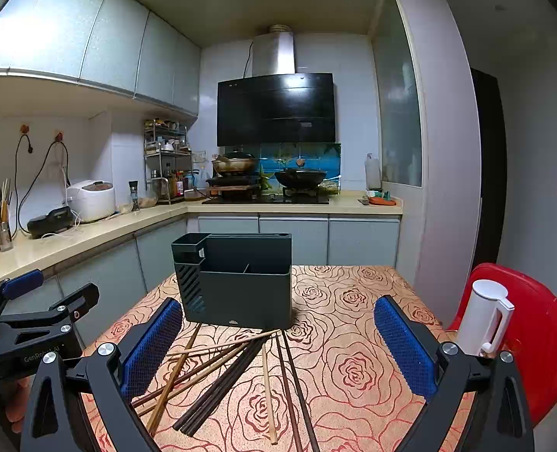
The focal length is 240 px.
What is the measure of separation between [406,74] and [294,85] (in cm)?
80.7

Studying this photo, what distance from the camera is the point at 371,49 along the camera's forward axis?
1363 millimetres

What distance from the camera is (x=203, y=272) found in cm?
39.0

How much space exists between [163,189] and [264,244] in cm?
128.0

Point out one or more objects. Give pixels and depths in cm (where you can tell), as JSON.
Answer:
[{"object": "dark green utensil holder", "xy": [237, 282], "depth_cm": 38.6}, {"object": "rose-patterned tablecloth", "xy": [357, 366], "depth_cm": 29.6}, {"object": "red chair", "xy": [530, 327]}, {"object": "white kettle", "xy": [483, 316]}]

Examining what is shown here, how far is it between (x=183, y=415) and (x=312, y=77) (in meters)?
1.780

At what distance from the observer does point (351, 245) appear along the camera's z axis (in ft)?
3.905

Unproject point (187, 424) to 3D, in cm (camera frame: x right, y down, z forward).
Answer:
(-10.8, 23.5, 19.1)

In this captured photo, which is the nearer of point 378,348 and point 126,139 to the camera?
point 378,348

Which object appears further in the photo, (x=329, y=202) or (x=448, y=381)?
(x=329, y=202)

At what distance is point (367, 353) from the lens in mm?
323

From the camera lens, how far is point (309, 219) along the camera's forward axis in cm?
120.1

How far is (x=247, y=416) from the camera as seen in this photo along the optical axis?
0.714 feet

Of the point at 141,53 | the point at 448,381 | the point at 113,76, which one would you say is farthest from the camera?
the point at 141,53

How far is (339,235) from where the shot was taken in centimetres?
119.1

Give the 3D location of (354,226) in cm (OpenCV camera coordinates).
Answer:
(38.8, -0.2, 116.5)

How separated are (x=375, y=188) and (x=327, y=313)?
129.2 centimetres

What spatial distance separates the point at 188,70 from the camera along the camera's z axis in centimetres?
146.3
